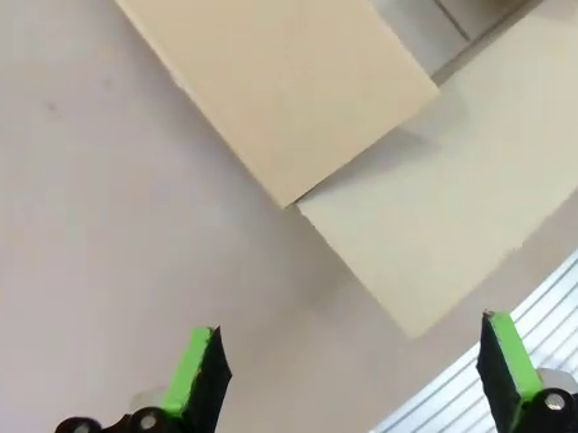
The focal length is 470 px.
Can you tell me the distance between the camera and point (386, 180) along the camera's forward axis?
0.280 metres

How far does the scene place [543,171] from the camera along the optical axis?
23.0 cm

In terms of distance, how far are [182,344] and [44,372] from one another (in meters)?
0.152

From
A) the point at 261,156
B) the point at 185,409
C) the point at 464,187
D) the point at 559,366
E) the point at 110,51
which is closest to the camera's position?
the point at 185,409

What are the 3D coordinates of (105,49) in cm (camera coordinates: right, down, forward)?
(-16.7, -14.7, 38.3)

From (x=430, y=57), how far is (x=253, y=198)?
0.205m

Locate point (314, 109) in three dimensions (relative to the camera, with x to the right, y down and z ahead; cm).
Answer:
(1.5, -6.3, 27.0)

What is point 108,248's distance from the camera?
0.402 metres

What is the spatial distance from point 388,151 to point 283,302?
0.186m

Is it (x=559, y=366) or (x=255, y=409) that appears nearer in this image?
(x=255, y=409)

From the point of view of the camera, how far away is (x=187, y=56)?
0.929ft

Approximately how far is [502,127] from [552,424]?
20.9 centimetres

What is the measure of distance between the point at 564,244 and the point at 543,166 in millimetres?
252

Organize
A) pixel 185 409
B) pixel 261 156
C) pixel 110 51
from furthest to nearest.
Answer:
1. pixel 110 51
2. pixel 261 156
3. pixel 185 409

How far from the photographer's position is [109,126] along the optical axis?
15.38 inches

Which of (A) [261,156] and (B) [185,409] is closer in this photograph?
(B) [185,409]

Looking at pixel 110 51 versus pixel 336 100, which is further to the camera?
pixel 110 51

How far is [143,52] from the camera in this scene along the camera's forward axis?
385 millimetres

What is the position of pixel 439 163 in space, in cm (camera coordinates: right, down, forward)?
(8.9, -3.1, 26.7)

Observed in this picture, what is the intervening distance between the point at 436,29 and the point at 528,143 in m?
0.200

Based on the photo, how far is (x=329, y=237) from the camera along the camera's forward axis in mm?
277

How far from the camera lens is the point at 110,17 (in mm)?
379

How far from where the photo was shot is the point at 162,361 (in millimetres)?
415
